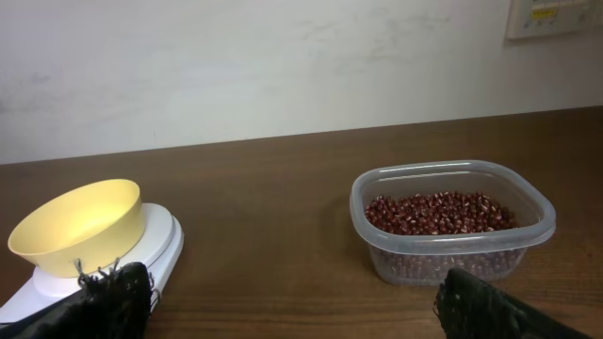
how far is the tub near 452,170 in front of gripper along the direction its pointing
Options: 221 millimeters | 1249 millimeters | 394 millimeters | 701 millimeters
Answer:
221 millimeters
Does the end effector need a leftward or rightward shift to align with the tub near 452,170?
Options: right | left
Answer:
right
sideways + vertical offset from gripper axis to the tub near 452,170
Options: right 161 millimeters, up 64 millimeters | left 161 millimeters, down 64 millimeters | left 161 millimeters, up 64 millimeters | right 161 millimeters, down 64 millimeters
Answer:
right 161 millimeters, down 64 millimeters
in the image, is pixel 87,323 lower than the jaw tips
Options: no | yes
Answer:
yes
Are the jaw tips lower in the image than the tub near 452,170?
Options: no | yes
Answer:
yes
